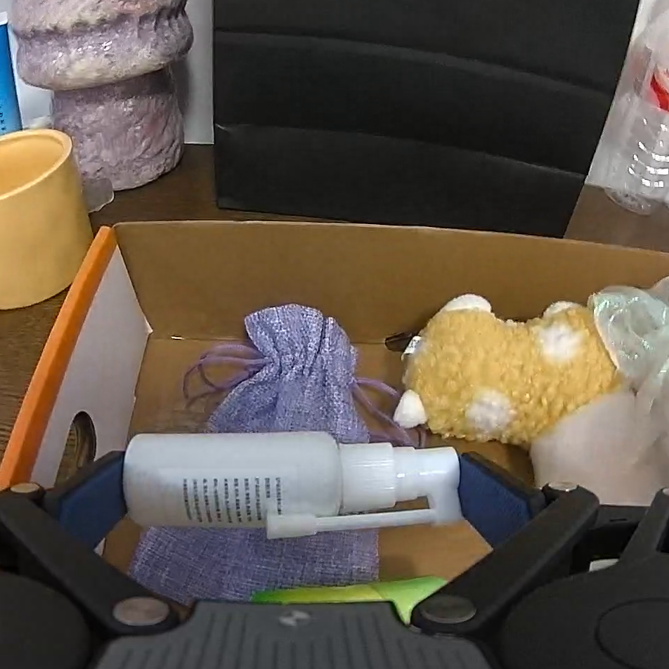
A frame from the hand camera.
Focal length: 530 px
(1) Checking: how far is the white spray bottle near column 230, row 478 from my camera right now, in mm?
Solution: 132
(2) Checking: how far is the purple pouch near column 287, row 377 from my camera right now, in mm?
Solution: 216
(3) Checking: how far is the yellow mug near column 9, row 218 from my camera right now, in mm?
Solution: 246
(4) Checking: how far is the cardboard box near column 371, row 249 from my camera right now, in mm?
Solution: 232
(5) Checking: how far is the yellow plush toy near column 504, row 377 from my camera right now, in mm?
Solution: 199
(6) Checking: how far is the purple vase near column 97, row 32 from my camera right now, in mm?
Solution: 279
